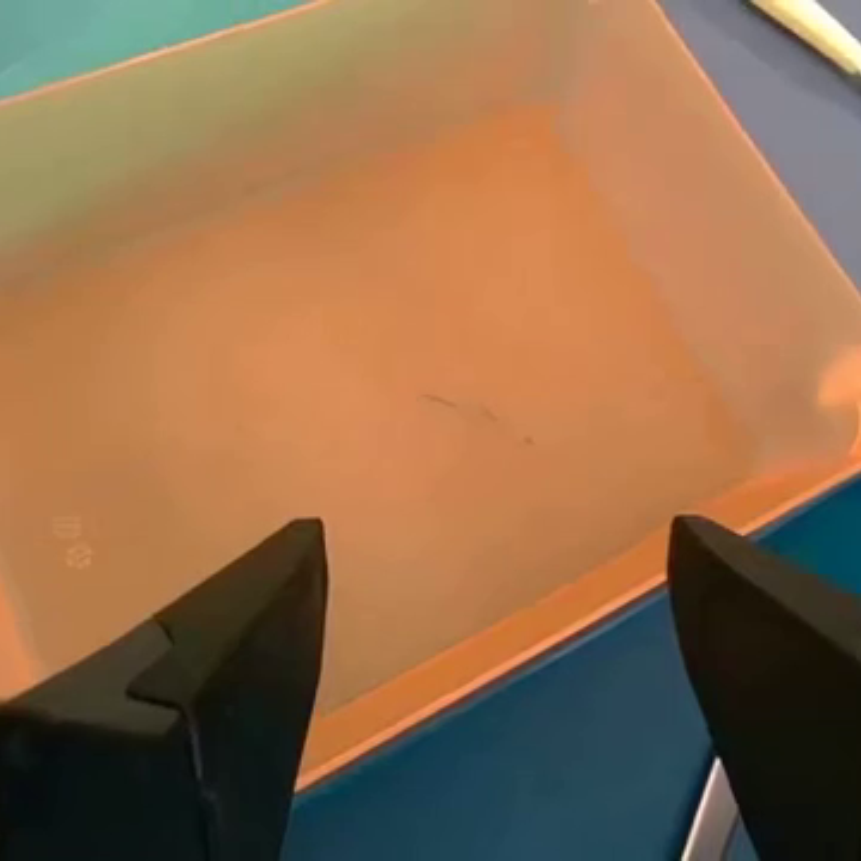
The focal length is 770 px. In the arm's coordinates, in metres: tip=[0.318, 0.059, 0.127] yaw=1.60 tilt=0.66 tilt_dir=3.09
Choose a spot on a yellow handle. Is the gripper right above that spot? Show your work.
Yellow handle: pixel (847, 51)
Spot straight below the gripper: (449, 619)
Gap right in the image ≈ 0.165 m
Gap up in the image ≈ 0.227 m
Image right, in the arm's axes = (cos(yaw), sin(yaw)) = (cos(1.60), sin(1.60)) = (-0.029, 1.000)
Image up, in the arm's axes = (-sin(yaw), cos(yaw)) = (-1.000, -0.029)
Move = gap right × image right + gap up × image up = 0.165 × (-0.029, 1.000) + 0.227 × (-1.000, -0.029) = (-0.232, 0.158) m
Goal = tip + move = (0.318, 0.059) + (-0.232, 0.158) = (0.086, 0.217) m
Distance to move = √((-0.232)² + 0.158²) = 0.281 m
Lined up (within 0.02 m)? 0.281 ≥ 0.02, so no
